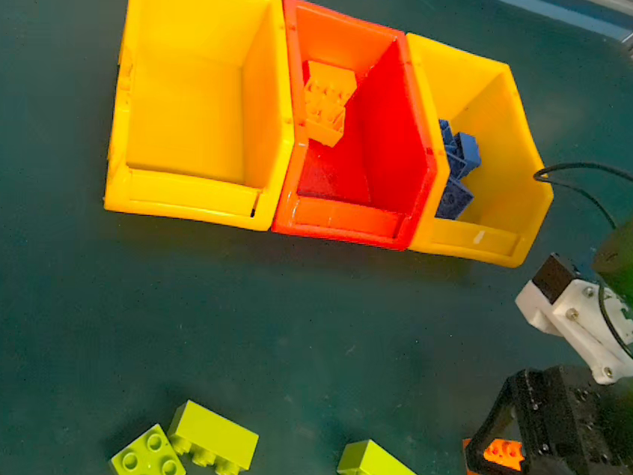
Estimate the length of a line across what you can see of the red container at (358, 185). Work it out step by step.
True size ≈ 18.3 cm
Edges: (352, 241), (363, 21)
Size in the image = √((363 - 352)² + (241 - 21)²) = 220 px
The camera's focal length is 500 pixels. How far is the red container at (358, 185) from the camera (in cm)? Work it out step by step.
Distance = focal length × true size / size in the image = 500 × 18.3 / 220 = 41.6 cm
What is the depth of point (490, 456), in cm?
34.3
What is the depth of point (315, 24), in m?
0.433
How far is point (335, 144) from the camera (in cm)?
45.9
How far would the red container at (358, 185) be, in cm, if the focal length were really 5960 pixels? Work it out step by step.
Distance = focal length × true size / size in the image = 5960 × 18.3 / 220 = 495.8 cm
